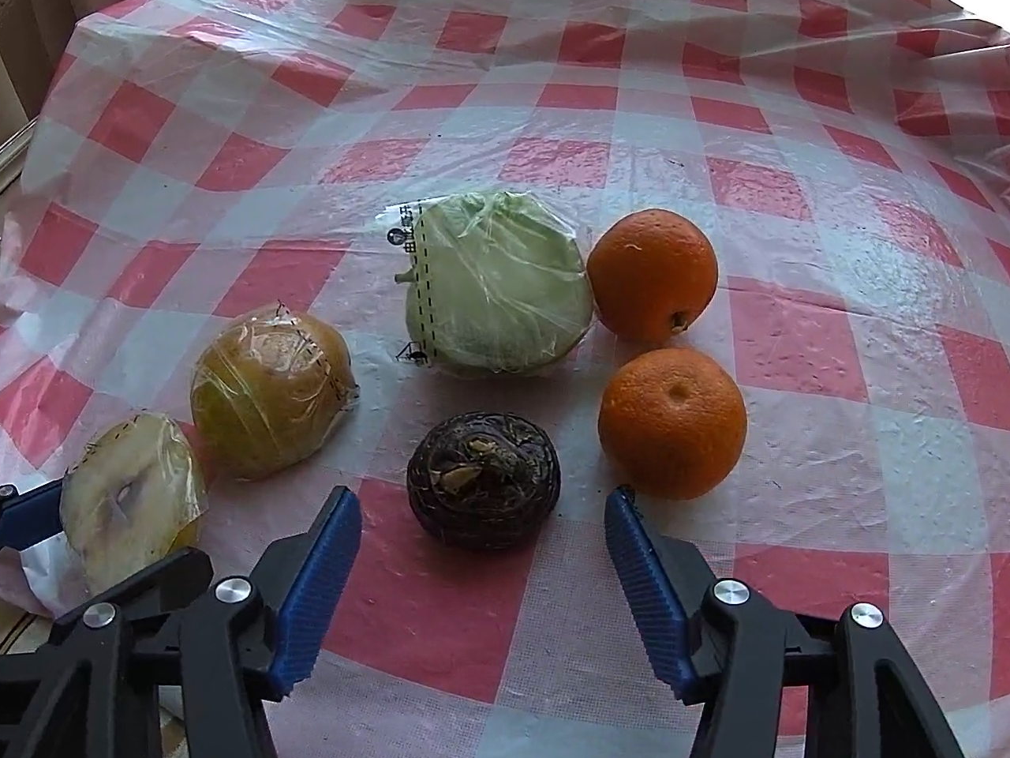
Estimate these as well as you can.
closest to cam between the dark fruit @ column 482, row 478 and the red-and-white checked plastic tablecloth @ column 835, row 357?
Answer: The dark fruit.
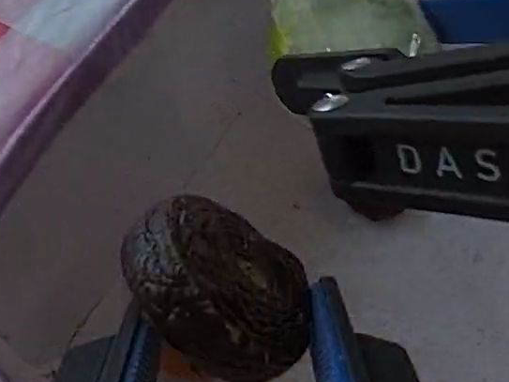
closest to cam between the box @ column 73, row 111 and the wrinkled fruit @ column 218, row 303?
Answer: The wrinkled fruit.
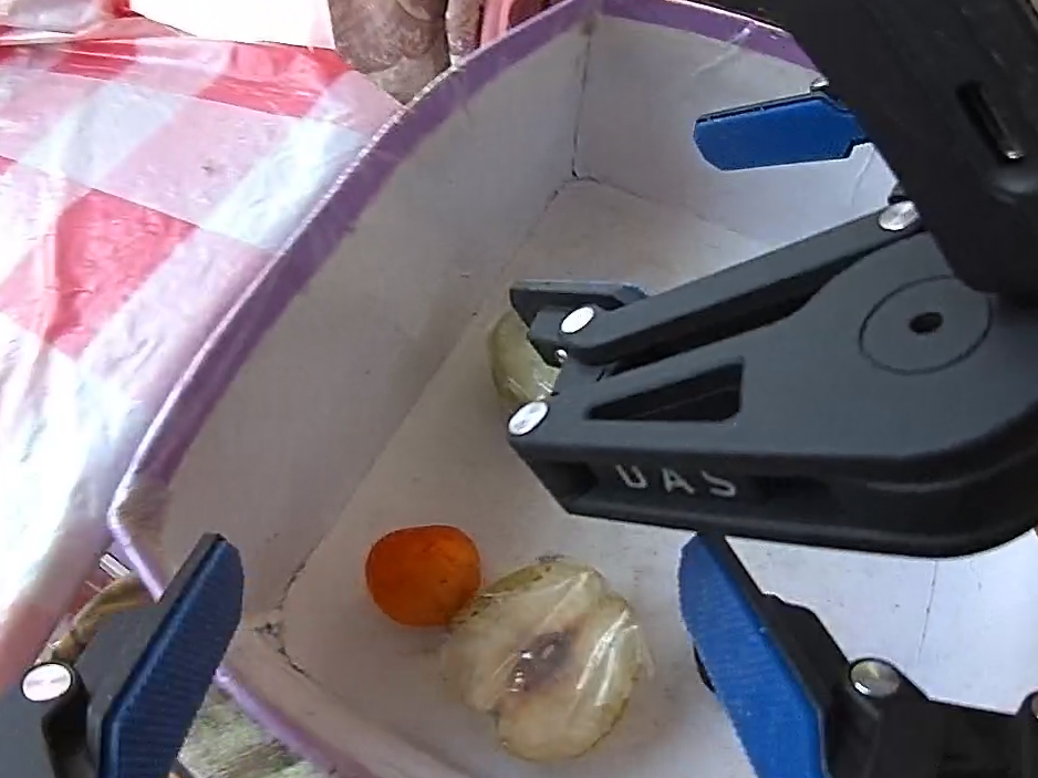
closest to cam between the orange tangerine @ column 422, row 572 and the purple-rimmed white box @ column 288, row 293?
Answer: The purple-rimmed white box.
